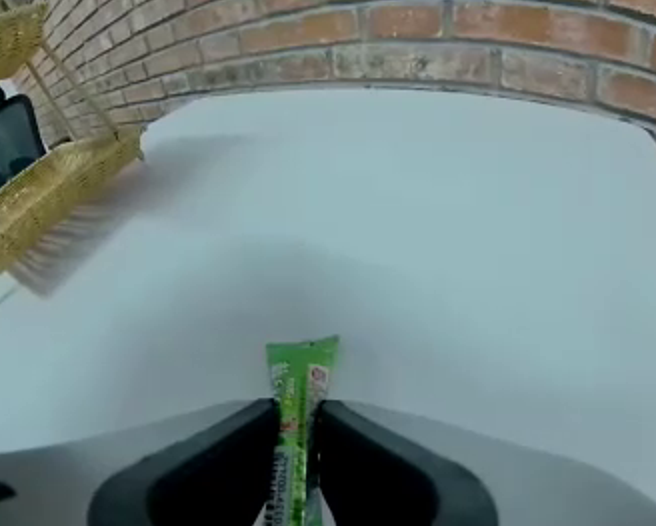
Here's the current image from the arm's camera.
What is the true 3D distance from the point at x=523, y=35 to the thin green packet located at x=303, y=377, in cm?
Answer: 44.2 centimeters
What is the depth value of the thin green packet located at x=303, y=377, in cm?
Answer: 11.7 centimeters
Which of the point at x=523, y=35 or the point at x=271, y=267 is the shorter distance from the camera?
Answer: the point at x=271, y=267
What's the range from the camera to the point at x=451, y=361, in cm?
Answer: 12.8 centimeters
what's the gap in depth from the point at x=101, y=243 to the point at x=185, y=175
Measure in cm.
Answer: 7.0 centimeters
Give the depth of the point at x=535, y=51 relative to the camera. Measure in cm.
Answer: 29.3 centimeters
What depth does the camera see the point at x=51, y=349 at, in cm?
Answer: 15.5 centimeters
